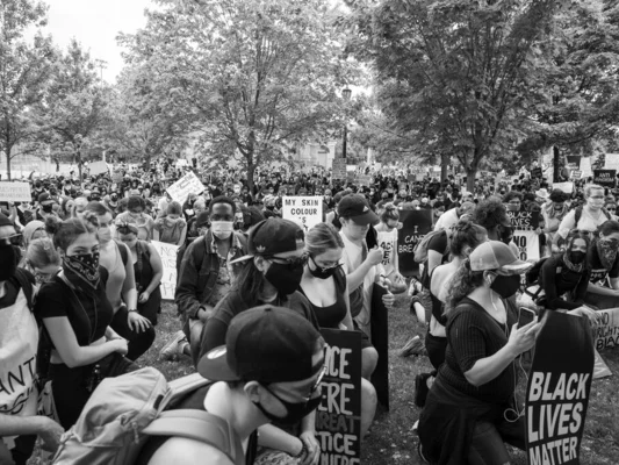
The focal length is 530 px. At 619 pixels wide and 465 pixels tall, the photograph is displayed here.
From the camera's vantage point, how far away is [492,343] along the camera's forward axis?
2987mm

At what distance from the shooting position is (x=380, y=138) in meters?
20.2

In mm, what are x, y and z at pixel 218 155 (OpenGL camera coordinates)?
(-3018, 2572, -17696)

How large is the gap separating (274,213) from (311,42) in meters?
8.21

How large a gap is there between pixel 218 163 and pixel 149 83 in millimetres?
3399

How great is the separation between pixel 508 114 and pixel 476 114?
148cm

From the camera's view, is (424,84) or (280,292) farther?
(424,84)

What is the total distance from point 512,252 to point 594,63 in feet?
79.8

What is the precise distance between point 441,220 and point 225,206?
3740 mm

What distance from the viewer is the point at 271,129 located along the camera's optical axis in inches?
699

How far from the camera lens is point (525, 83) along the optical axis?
14.6 meters

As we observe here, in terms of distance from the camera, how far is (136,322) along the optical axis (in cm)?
443

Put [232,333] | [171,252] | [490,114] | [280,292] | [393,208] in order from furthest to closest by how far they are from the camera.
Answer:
[490,114]
[171,252]
[393,208]
[280,292]
[232,333]

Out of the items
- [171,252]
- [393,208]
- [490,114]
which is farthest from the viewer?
[490,114]

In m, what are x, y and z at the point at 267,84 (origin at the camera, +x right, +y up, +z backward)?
(-1.32, 4.67, -16.76)

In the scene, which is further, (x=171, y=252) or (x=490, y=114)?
(x=490, y=114)

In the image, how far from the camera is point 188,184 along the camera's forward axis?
12.0m

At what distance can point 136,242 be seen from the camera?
6.04 meters

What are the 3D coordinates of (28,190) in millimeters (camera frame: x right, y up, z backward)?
(-5822, 879, -10979)

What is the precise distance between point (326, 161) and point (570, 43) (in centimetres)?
4515

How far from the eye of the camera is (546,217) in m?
9.93

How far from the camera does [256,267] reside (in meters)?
2.89

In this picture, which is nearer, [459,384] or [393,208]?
[459,384]
